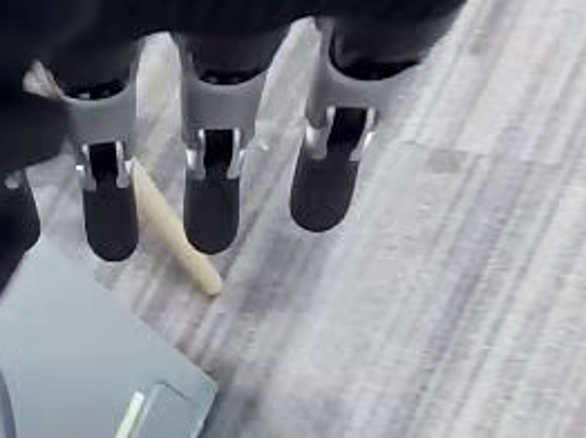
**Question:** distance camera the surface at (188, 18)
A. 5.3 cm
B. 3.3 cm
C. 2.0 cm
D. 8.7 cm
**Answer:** D

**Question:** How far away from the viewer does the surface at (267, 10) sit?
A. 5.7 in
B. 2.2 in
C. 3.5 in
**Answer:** C

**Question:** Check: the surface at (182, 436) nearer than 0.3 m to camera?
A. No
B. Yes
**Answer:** A

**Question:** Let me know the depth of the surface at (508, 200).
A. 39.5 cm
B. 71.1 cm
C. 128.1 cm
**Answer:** B

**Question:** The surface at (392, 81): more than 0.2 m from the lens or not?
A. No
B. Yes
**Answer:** A

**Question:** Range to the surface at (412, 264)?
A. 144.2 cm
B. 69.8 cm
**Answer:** B

